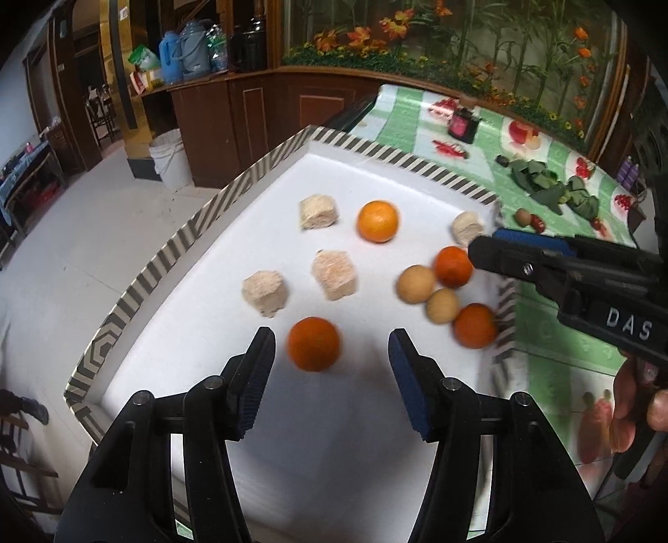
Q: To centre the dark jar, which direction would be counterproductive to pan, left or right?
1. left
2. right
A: 1
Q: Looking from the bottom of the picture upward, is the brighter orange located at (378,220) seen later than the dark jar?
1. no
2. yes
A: 1
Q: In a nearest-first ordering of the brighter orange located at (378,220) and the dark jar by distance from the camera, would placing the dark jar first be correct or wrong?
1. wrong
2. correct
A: 1
